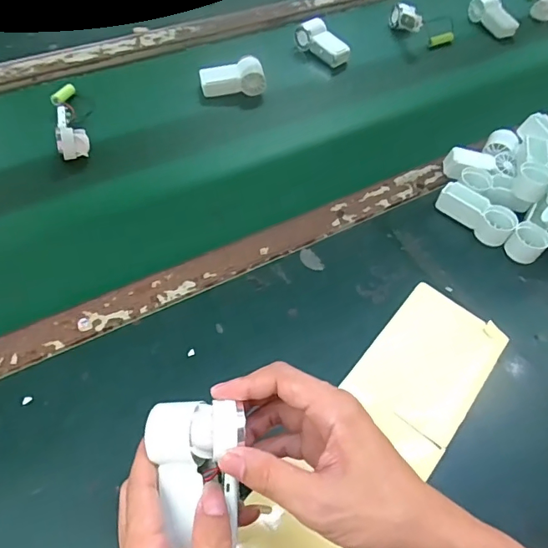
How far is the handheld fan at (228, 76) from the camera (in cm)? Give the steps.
Endpoints: (200, 87), (264, 74)
Real span ≈ 9.6 cm
Apparent span = √((264 - 200)² + (87 - 74)²) = 65 px
Focal length ≈ 480 px
Distance from the camera = focal length · real span / apparent span = 480 · 9.6 / 65 = 70.9 cm
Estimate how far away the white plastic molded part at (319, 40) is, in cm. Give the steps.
Endpoints: (300, 24), (342, 65)
Real span ≈ 9.6 cm
Apparent span = √((342 - 300)² + (65 - 24)²) = 59 px
Distance from the camera = focal length · real span / apparent span = 480 · 9.6 / 59 = 78.1 cm
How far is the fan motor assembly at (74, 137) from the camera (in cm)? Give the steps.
Endpoints: (64, 105), (75, 160)
Real span ≈ 7.2 cm
Apparent span = √((75 - 64)² + (160 - 105)²) = 56 px
Distance from the camera = focal length · real span / apparent span = 480 · 7.2 / 56 = 61.7 cm
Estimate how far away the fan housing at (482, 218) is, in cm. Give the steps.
Endpoints: (440, 193), (510, 235)
Real span ≈ 9.9 cm
Apparent span = √((510 - 440)² + (235 - 193)²) = 82 px
Distance from the camera = focal length · real span / apparent span = 480 · 9.9 / 82 = 58.0 cm
